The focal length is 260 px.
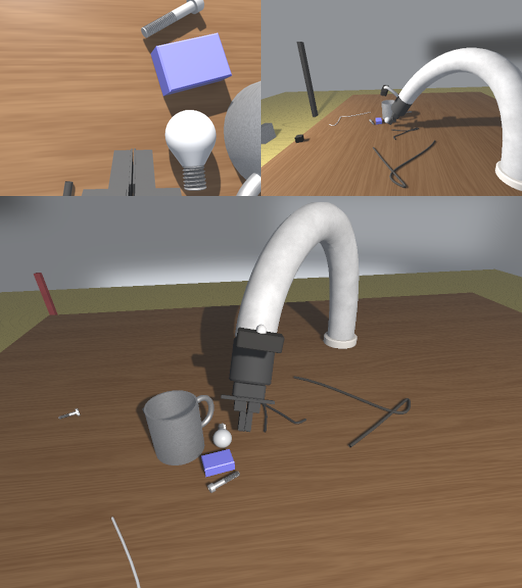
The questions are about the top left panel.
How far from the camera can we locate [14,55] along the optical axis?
0.17m

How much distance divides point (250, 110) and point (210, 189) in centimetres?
6.1

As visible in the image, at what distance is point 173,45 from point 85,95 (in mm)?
66

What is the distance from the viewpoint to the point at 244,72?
0.643 feet

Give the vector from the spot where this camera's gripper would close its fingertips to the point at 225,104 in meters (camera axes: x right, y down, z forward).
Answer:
(0.067, -0.032, 0.034)

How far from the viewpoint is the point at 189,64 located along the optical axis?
17.1cm

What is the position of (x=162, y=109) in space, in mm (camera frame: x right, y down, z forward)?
(22, 8, 181)

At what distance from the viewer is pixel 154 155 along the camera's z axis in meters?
0.17

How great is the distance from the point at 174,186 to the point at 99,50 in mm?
103

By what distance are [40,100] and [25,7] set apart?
0.205 feet

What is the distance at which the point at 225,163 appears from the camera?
18.2cm

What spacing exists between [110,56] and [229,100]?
0.300 feet

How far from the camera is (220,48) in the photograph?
0.18 m

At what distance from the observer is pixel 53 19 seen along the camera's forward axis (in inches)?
7.05

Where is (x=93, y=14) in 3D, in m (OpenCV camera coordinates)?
(-0.025, -0.057, 0.184)

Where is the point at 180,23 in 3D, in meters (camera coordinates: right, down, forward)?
(0.037, -0.055, 0.194)

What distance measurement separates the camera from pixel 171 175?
174 millimetres

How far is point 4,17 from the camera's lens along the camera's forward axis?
174 mm

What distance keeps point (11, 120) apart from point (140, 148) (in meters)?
0.08
